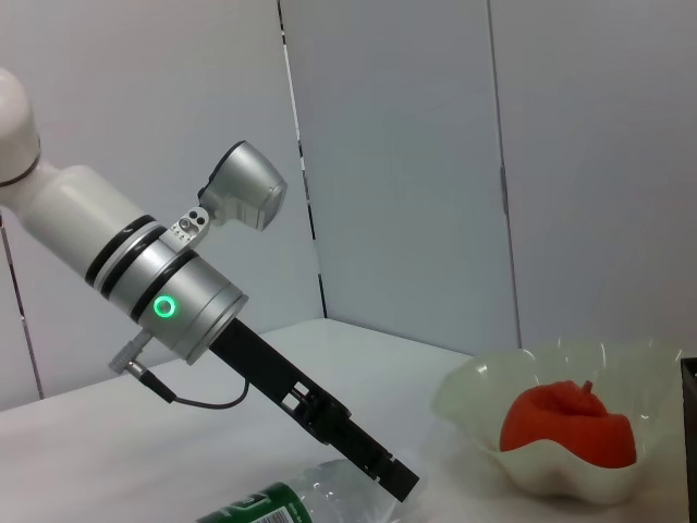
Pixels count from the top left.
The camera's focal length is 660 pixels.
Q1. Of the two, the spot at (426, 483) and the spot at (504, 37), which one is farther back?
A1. the spot at (504, 37)

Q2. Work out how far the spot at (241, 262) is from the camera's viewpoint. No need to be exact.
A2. 93 cm

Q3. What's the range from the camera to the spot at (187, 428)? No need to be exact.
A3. 65 cm

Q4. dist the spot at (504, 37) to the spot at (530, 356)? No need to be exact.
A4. 29 cm

